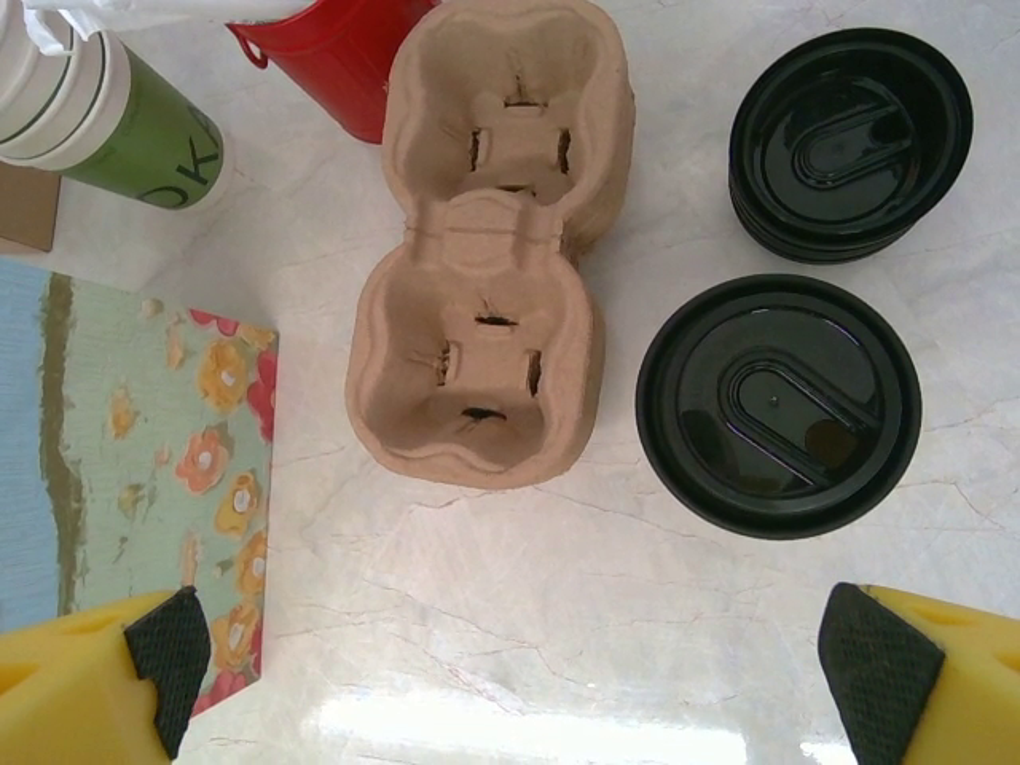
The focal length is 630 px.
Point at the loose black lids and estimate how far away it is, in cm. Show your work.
Pixel: (848, 141)
Opposite edges: (770, 68), (919, 217)
Apparent size = √((919 − 770)² + (217 − 68)²) = 211 px
Real size ≈ 8.8 cm
Depth = focal length × real size ÷ apparent size = 630 × 8.8 ÷ 211 = 26.3 cm
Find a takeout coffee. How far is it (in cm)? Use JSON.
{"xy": [776, 404], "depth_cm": 20.0}
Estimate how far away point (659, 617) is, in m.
0.315
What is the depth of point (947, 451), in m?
0.288
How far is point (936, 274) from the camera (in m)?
0.296
